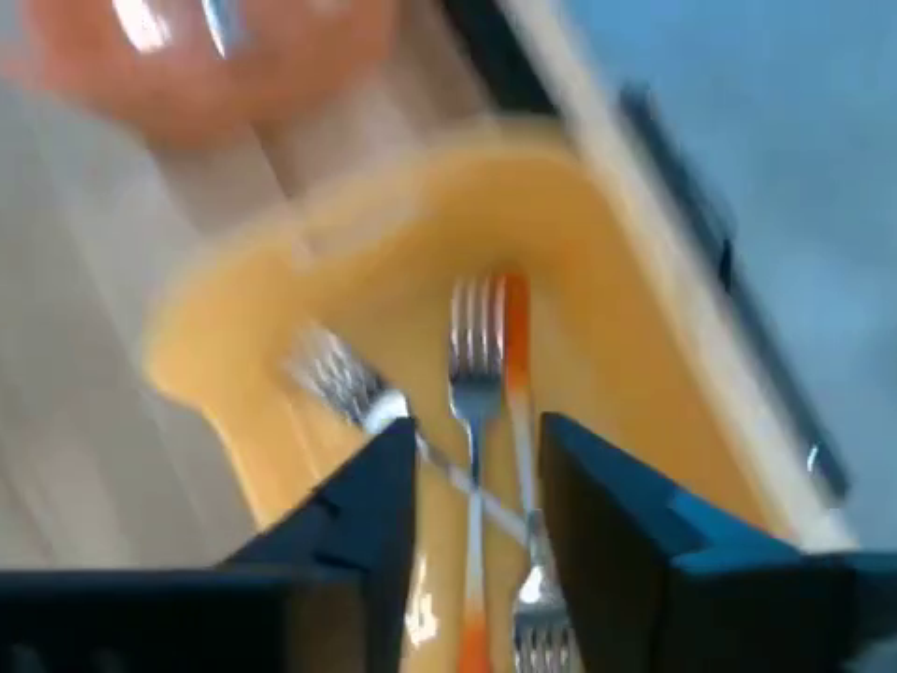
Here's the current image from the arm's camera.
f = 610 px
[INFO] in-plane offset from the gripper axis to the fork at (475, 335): right 0.01 meters; down 0.03 meters
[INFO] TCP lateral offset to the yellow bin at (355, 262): left 0.04 meters
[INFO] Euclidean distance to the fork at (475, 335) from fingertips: 0.13 meters
